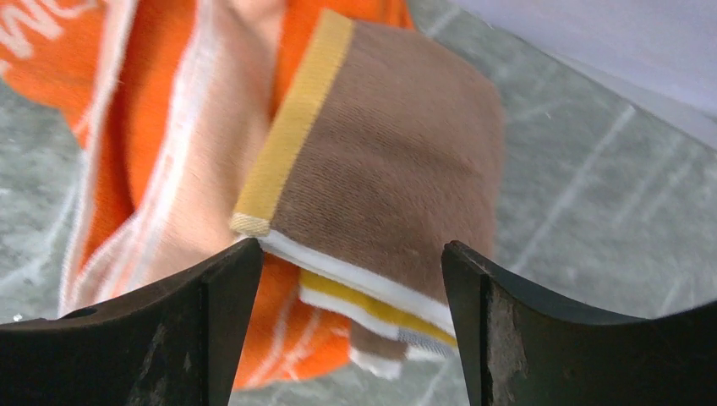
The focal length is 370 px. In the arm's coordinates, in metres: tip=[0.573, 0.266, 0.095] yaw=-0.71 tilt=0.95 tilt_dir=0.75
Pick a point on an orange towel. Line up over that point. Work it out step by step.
Orange towel: pixel (125, 93)
Where the gripper would land: (351, 247)
Gap right in the image ≈ -0.104 m
Gap up in the image ≈ 0.070 m
Image right, in the arm's axes = (cos(yaw), sin(yaw)) = (cos(-0.71), sin(-0.71)) = (0.758, -0.652)
Image up, in the arm's axes = (-sin(yaw), cos(yaw)) = (0.652, 0.758)
Move = gap right × image right + gap up × image up = -0.104 × (0.758, -0.652) + 0.070 × (0.652, 0.758) = (-0.033, 0.121) m
Target = tip + move = (0.573, 0.266) + (-0.033, 0.121) = (0.540, 0.387) m
Length of the move = √((-0.033)² + 0.121²) = 0.125 m
Lined up before the move (within 0.02 m)? 0.125 ≥ 0.02, so no
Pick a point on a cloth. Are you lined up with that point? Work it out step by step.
Cloth: pixel (372, 185)
Where the gripper would land: (351, 247)
Gap right in the image ≈ 0.008 m
Gap up in the image ≈ 0.025 m
Image right, in the arm's axes = (cos(yaw), sin(yaw)) = (cos(-0.71), sin(-0.71)) = (0.758, -0.652)
Image up, in the arm's axes = (-sin(yaw), cos(yaw)) = (0.652, 0.758)
Move = gap right × image right + gap up × image up = 0.008 × (0.758, -0.652) + 0.025 × (0.652, 0.758) = (0.022, 0.014) m
Target = tip + move = (0.573, 0.266) + (0.022, 0.014) = (0.595, 0.280) m
Length of the move = √(0.022² + 0.014²) = 0.026 m
Lined up (within 0.02 m)? 0.026 ≥ 0.02, so no
